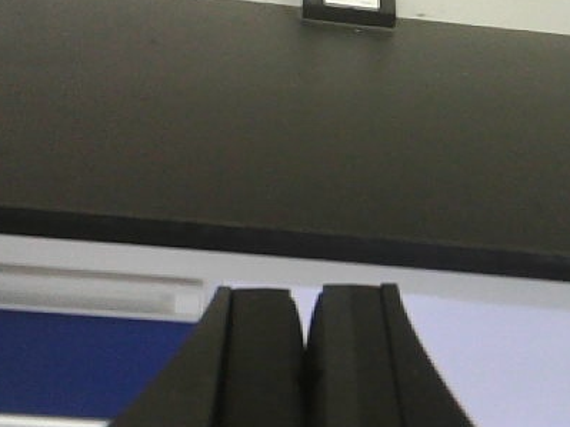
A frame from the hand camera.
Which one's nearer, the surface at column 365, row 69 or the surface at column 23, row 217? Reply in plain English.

The closer one is the surface at column 23, row 217.

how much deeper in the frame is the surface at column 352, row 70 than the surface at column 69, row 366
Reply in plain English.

By about 25.3 cm.

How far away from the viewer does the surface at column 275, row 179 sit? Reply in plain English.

It's 57.9 cm away.

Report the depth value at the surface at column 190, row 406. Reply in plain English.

Estimated at 9.0 cm.

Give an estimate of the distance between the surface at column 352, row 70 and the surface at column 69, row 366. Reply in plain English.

Approximately 46.8 cm.

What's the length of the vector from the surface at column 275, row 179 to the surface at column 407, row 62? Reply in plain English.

Estimated: 41.5 cm.

